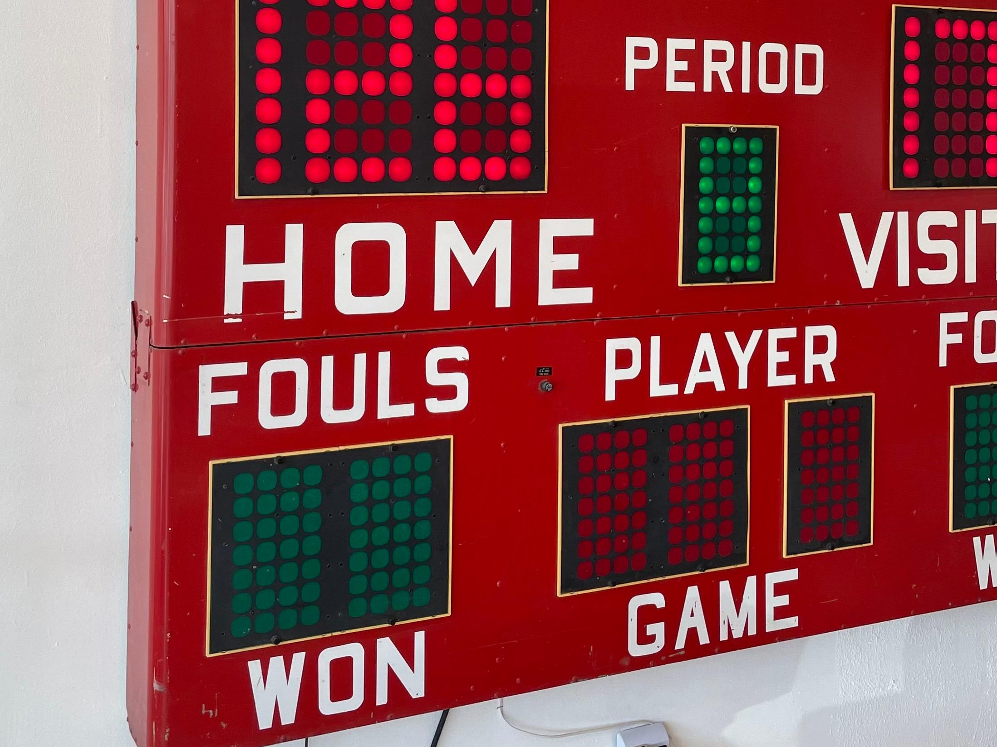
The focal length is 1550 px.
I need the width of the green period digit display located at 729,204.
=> about 13.3 centimetres
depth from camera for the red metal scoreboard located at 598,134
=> about 220.0 centimetres
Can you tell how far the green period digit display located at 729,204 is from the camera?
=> about 228.7 centimetres
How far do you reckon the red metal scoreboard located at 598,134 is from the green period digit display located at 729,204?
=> about 23.7 centimetres
